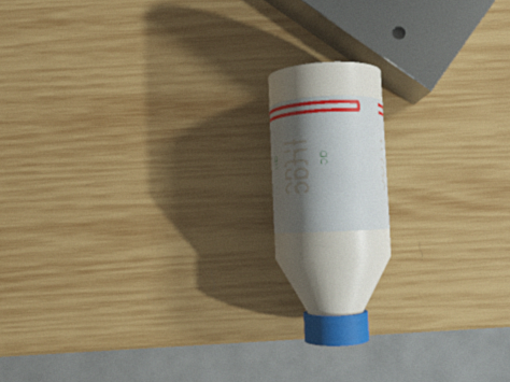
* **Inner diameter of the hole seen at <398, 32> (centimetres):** 0.6 centimeters
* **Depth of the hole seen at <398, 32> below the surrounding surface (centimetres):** 0.6 centimeters
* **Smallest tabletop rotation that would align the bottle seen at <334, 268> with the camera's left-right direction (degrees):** 88°
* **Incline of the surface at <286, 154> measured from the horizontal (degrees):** 50°
